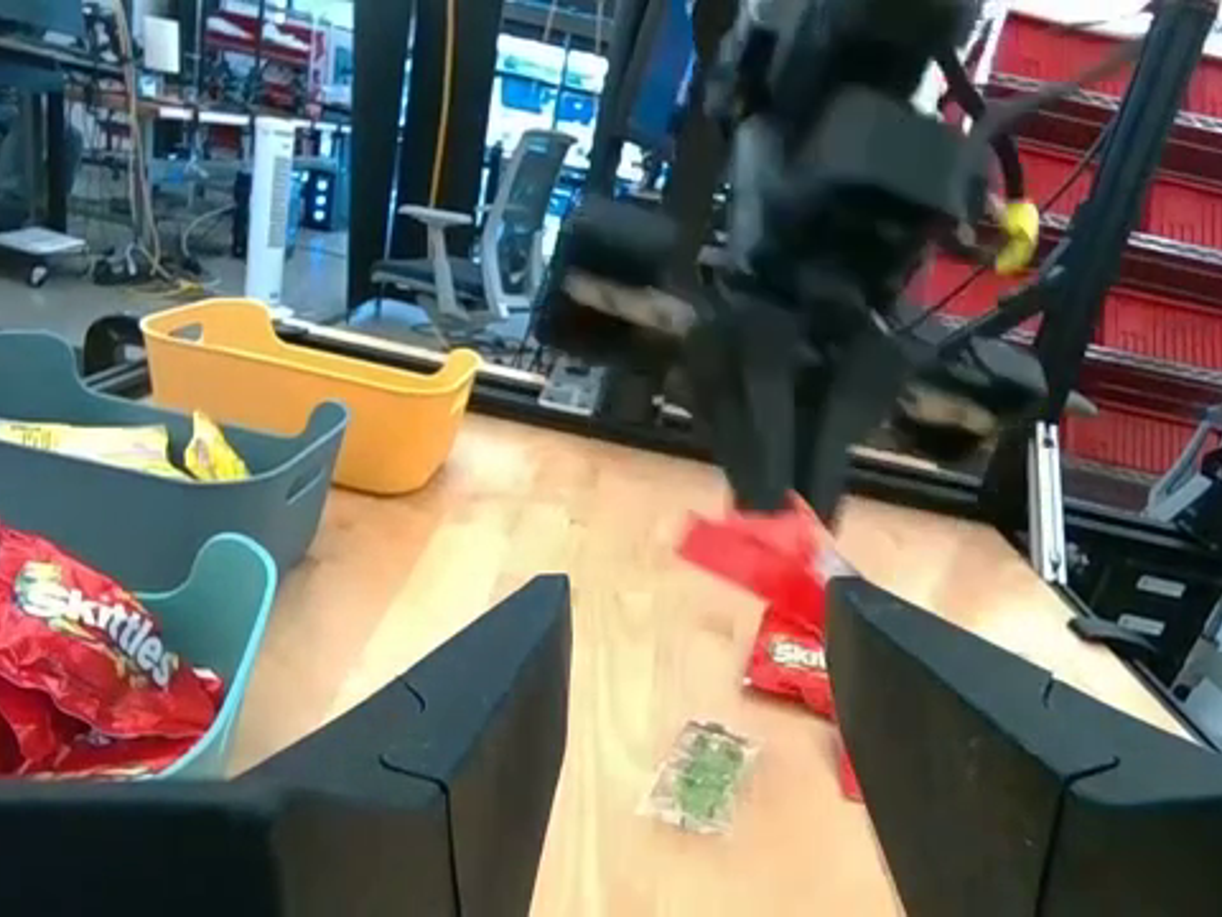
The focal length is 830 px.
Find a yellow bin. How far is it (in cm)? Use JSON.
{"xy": [232, 373], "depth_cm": 50.7}
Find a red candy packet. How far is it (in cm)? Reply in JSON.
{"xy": [62, 635], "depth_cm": 24.9}
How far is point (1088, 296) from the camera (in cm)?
73.6
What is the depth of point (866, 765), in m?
0.091
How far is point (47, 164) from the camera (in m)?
3.633
